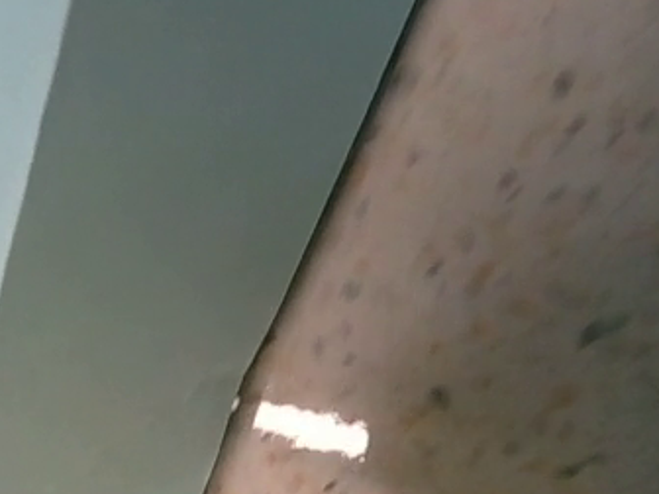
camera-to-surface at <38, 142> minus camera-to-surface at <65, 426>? I'd say -0.8 inches.
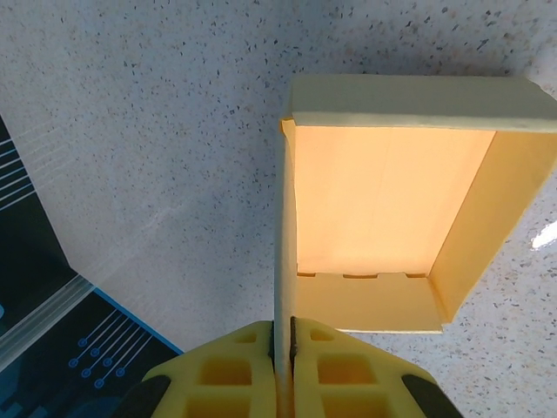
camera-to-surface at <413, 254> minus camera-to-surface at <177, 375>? I'd say 5.7 inches.
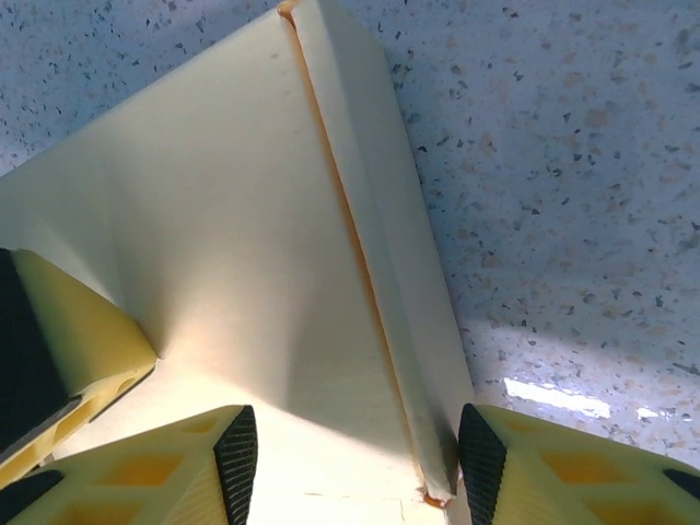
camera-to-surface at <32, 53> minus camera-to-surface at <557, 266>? I'd say 2.3 inches.
